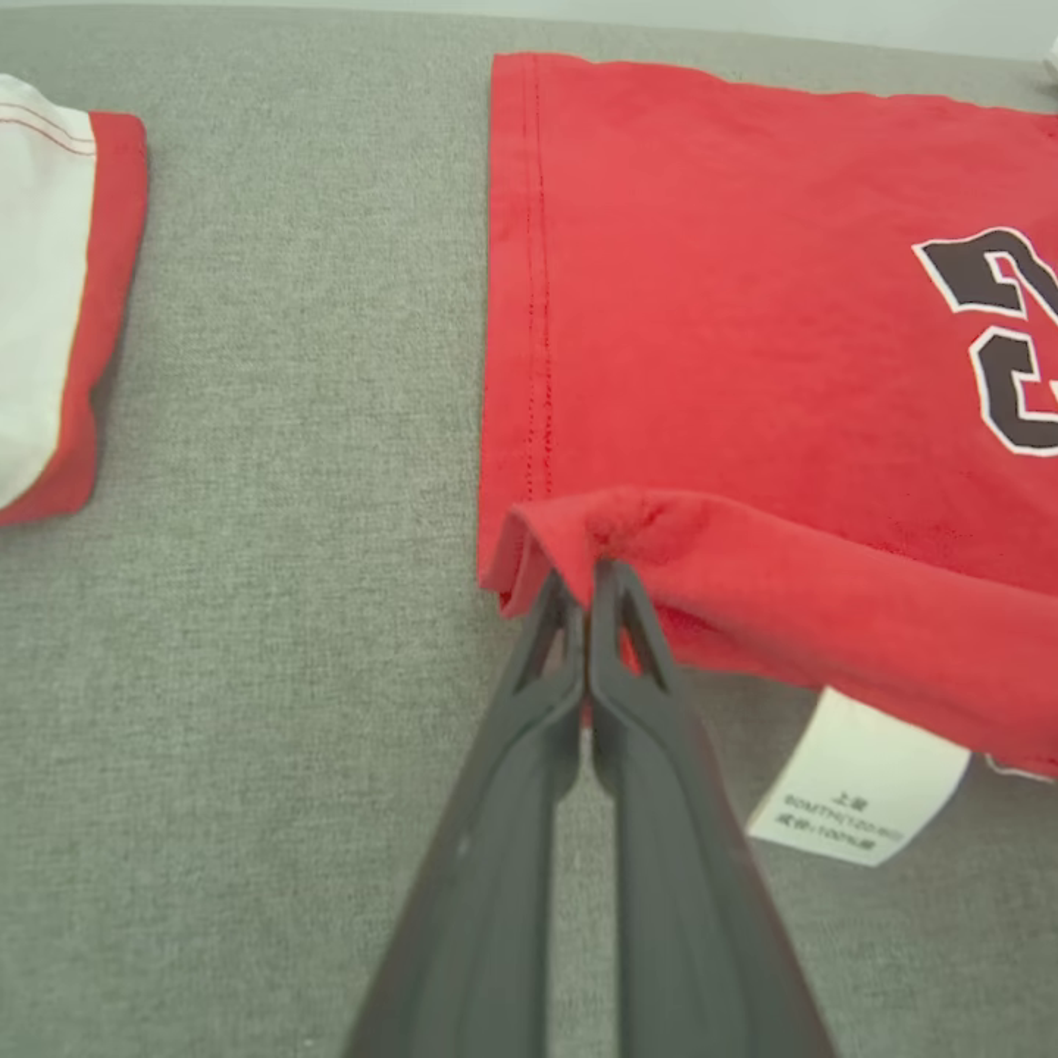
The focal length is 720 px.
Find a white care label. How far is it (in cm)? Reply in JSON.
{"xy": [866, 783], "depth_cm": 11.1}
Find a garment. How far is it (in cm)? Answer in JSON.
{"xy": [1010, 394], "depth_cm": 20.4}
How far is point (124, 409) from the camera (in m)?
0.178
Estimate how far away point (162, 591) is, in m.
0.158
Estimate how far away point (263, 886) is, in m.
0.138
